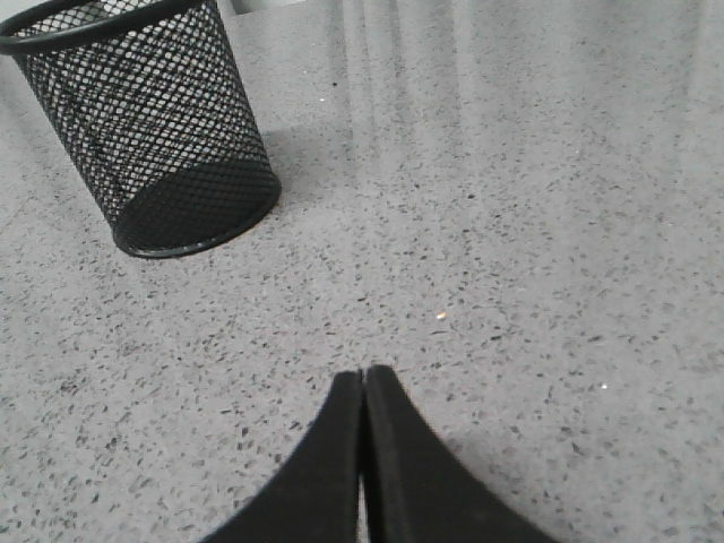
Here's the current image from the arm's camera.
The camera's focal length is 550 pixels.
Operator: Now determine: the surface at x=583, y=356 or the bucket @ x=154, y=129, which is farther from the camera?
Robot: the bucket @ x=154, y=129
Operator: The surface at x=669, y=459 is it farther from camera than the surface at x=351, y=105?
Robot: nope
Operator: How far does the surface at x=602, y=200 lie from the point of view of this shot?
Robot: 217 millimeters
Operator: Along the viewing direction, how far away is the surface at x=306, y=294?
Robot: 206 millimeters
